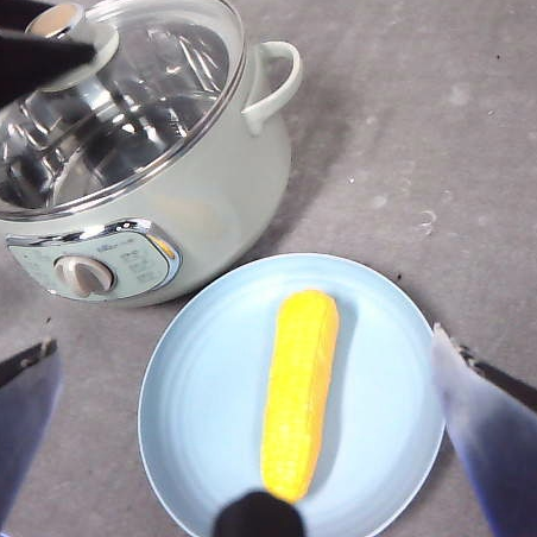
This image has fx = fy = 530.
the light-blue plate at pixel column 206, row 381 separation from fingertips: 10 inches
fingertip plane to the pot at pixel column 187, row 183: 9 inches
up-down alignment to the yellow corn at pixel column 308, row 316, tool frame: 4 inches down
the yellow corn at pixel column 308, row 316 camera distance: 14 inches
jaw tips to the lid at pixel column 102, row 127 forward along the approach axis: 15 inches
